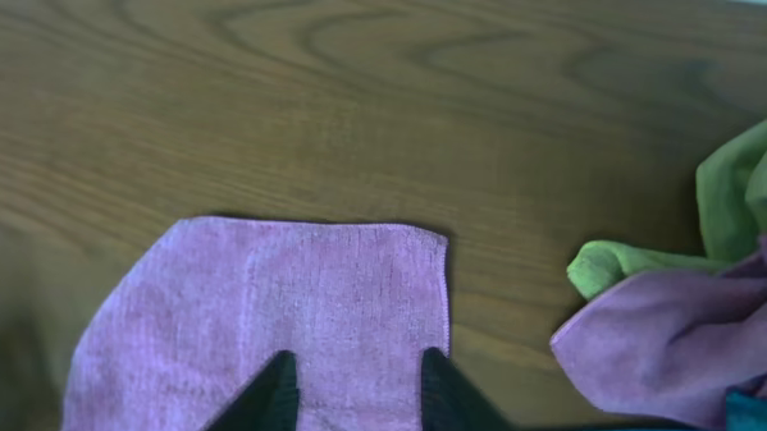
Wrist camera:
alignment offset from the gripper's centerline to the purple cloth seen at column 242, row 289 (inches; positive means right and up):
-3.6, -4.5
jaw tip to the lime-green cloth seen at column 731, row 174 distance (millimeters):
364
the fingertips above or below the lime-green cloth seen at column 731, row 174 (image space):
below
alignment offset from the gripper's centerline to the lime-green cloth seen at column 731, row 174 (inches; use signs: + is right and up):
11.1, -0.8
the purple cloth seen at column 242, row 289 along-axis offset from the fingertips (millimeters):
214
